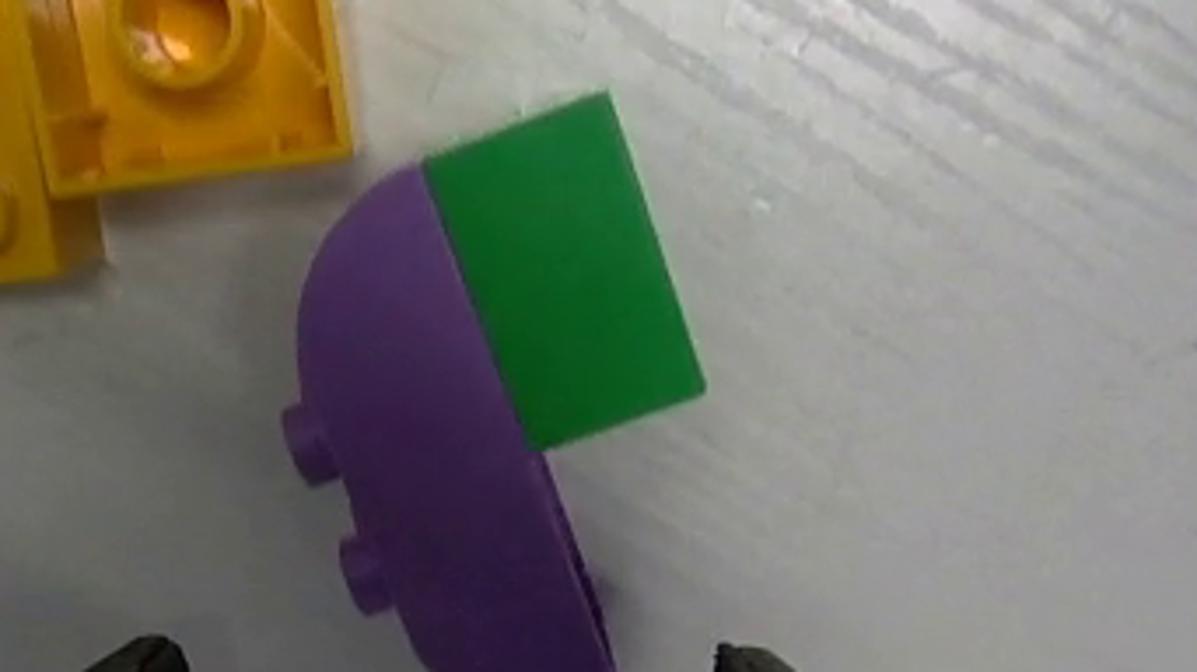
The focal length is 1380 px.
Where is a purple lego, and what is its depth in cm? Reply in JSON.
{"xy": [463, 544], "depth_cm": 14.3}
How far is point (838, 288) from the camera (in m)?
0.167
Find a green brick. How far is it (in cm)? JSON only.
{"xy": [540, 201], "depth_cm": 13.3}
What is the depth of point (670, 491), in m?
0.174
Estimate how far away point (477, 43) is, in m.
0.158
